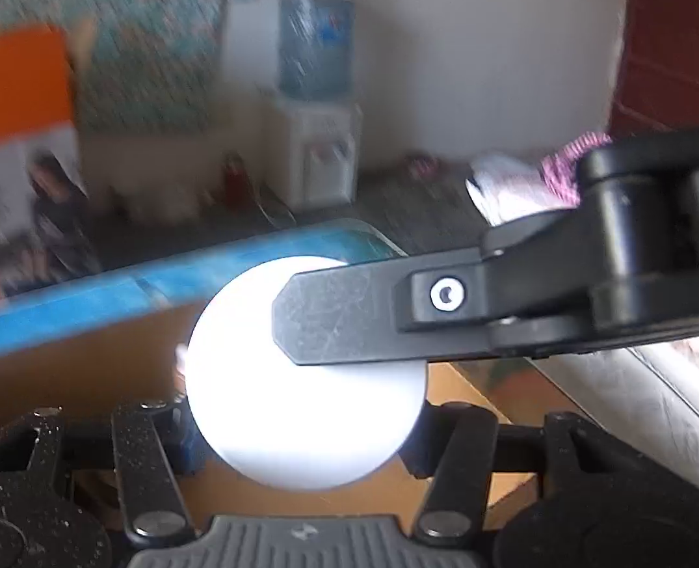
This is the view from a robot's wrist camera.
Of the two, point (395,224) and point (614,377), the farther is point (395,224).
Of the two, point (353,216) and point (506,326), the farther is point (353,216).
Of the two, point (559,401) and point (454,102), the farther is point (454,102).
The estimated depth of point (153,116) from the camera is 5.0 ft.
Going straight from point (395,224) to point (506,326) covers 5.5 ft.
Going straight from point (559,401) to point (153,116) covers 5.2 ft.
